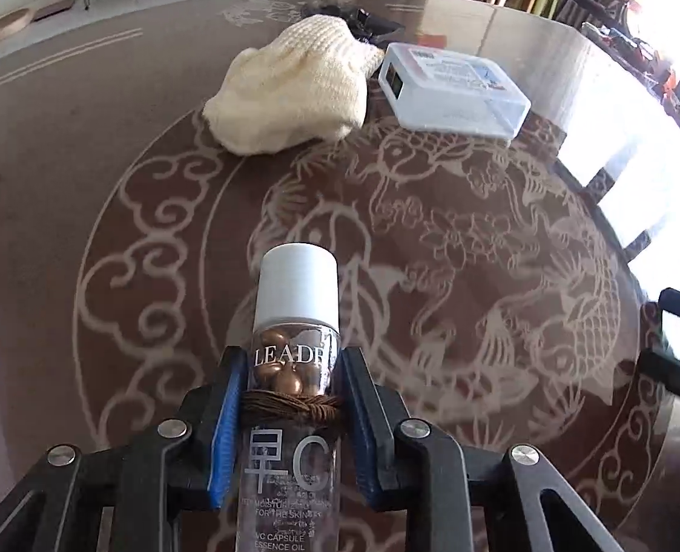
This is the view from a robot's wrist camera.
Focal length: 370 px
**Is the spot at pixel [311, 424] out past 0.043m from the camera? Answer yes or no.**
yes

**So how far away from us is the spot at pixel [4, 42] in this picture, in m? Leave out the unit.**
1.114

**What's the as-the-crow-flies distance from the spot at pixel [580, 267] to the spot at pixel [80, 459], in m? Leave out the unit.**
0.244

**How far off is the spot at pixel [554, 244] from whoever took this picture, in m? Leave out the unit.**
0.194

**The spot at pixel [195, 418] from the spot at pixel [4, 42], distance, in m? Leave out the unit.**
2.481

